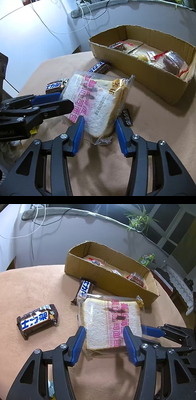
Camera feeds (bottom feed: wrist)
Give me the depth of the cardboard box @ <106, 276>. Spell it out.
twenty centimetres
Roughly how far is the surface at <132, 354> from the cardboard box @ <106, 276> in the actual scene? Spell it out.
sixteen centimetres
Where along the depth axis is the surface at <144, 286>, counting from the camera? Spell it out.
twenty-seven centimetres
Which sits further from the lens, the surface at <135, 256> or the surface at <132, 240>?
the surface at <135, 256>
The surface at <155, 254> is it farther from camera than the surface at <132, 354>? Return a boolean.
true
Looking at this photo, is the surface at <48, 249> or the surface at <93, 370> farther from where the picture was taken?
the surface at <48, 249>
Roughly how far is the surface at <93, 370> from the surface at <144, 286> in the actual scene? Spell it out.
twenty-seven centimetres
